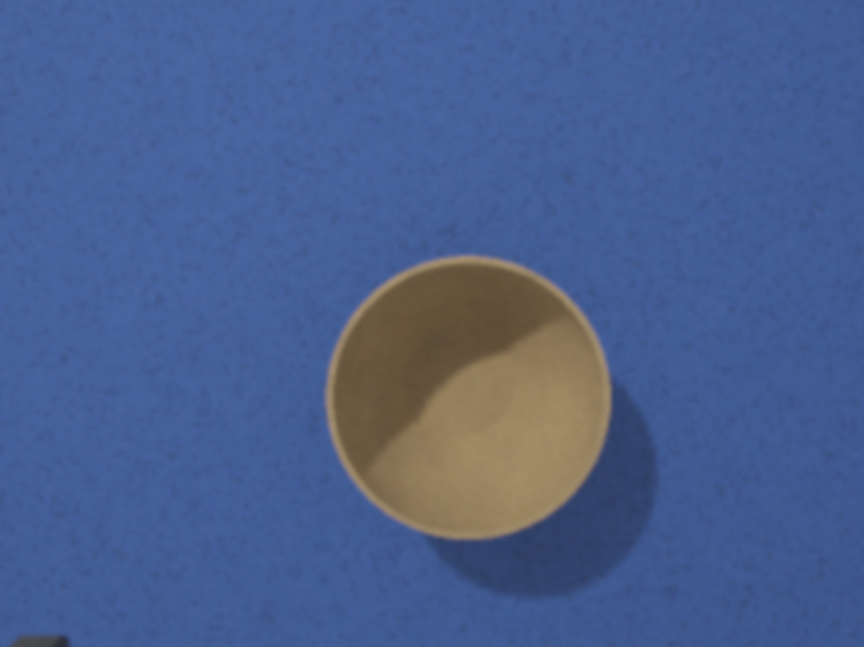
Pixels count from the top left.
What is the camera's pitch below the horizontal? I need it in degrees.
87°.
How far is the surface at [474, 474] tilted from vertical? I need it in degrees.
40°.
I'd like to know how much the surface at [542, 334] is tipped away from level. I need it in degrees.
54°.
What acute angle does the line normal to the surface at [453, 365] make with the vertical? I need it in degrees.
0°.
